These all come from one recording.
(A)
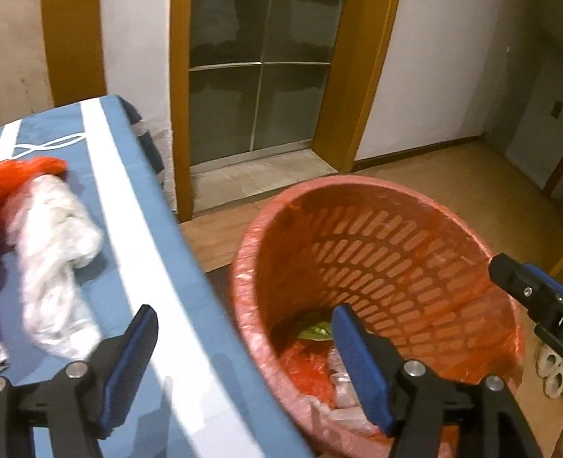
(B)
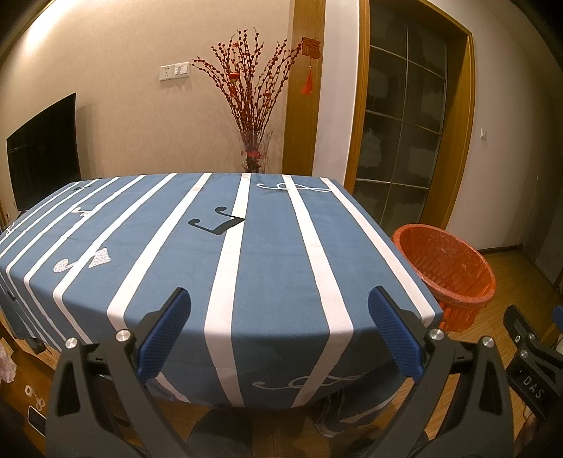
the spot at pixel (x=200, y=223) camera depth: 393 mm
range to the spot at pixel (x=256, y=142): 748 mm
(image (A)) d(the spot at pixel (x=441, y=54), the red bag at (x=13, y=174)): 2171 mm
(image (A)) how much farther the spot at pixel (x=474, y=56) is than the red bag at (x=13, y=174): 1627 mm
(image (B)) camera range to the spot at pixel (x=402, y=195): 1592 mm
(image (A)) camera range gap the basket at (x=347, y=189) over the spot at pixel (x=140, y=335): 225 mm
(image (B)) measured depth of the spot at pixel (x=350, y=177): 1164 mm
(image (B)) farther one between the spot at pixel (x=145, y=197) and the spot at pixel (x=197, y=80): the spot at pixel (x=197, y=80)
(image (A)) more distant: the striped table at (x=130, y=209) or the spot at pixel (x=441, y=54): the spot at pixel (x=441, y=54)
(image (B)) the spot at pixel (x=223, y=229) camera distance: 377 mm
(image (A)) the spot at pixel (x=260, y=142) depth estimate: 1618 mm
